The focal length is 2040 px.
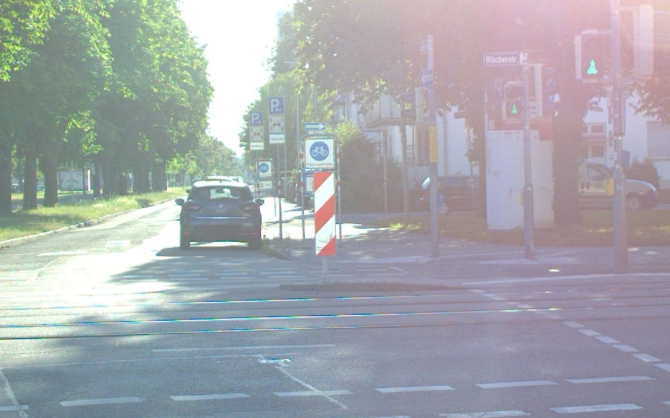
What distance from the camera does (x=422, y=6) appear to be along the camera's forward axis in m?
45.5

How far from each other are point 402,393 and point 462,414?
119cm

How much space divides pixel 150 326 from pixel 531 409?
22.5 feet

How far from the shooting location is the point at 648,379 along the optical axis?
1403 cm

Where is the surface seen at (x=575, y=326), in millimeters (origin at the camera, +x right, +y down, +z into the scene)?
(2105, 1022, 17810)

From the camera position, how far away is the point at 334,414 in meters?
12.4

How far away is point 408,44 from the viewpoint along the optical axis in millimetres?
46201

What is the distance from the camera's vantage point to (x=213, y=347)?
16630 mm

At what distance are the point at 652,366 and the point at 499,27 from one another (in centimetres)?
2266

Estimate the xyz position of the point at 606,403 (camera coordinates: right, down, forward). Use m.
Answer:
(1.69, 1.21, 12.70)

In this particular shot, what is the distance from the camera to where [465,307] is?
20378mm

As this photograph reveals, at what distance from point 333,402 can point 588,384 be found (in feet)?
6.19

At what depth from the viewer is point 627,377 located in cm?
1411

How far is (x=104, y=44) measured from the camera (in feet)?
225

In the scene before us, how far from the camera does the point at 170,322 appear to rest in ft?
64.1

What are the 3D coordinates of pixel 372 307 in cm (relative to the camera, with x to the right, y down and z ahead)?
(38, 100, 2082)

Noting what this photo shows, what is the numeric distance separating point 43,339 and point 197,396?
177 inches

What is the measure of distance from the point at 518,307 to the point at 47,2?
3679 cm
